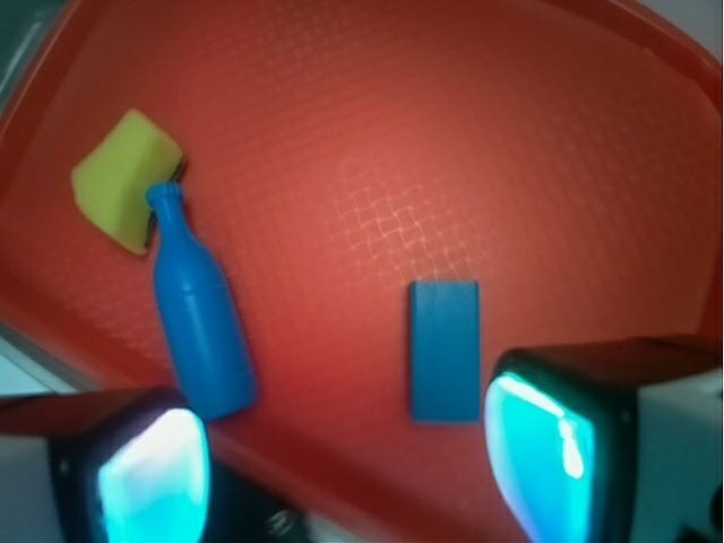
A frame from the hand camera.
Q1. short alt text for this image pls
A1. Gripper over toy-like items in red tray

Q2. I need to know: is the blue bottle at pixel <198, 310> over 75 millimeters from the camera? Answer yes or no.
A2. Yes.

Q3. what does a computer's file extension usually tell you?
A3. It usually tells you what type of file it is.

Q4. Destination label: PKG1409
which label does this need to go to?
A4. It needs to go to PKG1409.

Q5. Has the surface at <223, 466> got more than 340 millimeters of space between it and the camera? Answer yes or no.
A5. No.

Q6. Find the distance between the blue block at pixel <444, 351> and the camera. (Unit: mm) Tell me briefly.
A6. Around 169 millimeters.

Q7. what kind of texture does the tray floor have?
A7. Woven-looking crosshatch

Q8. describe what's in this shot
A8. A blue bottle, a blue rectangular block and a yellow-green chunky piece sit in a red tray, with two gripper fingers showing at the bottom.

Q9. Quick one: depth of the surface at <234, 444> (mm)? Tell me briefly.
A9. Estimated at 168 millimeters.

